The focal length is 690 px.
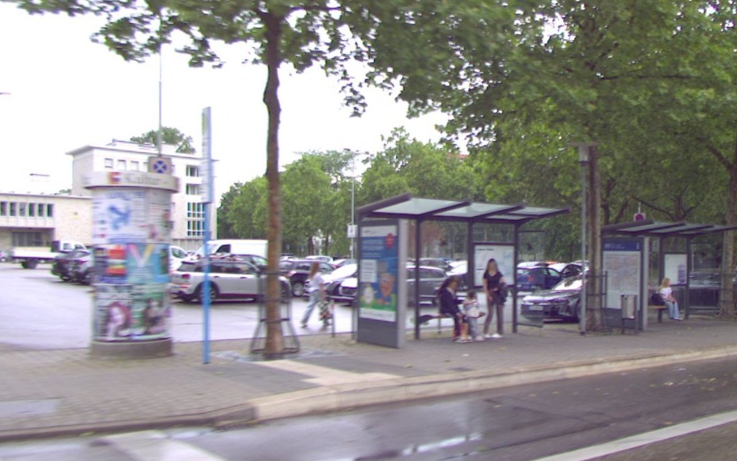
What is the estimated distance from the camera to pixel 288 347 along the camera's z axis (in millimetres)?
12147

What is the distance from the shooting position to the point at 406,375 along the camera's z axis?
864 centimetres

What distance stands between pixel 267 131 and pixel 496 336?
651 centimetres

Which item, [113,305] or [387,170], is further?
[387,170]

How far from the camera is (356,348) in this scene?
12.1m

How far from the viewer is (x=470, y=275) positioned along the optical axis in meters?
15.3

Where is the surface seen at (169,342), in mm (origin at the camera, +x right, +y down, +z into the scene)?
(-3833, 2104, 13631)

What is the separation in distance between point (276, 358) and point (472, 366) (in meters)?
3.37

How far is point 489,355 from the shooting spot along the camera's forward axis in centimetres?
1080

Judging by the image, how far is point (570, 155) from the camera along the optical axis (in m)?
19.4

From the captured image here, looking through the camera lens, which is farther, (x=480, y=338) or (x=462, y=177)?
(x=462, y=177)

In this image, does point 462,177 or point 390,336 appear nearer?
point 390,336

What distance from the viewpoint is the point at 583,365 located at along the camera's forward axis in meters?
10.2

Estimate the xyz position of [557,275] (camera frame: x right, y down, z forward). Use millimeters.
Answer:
(9413, 2131, 33295)

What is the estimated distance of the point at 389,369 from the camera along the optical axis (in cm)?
921

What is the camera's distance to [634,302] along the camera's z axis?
15.6 meters

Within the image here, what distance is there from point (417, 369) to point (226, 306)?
45.0 feet

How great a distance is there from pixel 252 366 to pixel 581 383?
4.59m

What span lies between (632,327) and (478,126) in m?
6.21

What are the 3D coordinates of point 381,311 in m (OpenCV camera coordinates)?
(0.26, 1.48, 12.97)

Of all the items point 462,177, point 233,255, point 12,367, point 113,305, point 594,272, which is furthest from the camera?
point 462,177

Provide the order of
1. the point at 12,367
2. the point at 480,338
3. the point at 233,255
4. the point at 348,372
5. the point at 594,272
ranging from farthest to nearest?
the point at 233,255, the point at 594,272, the point at 480,338, the point at 12,367, the point at 348,372

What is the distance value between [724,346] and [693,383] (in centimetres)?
450
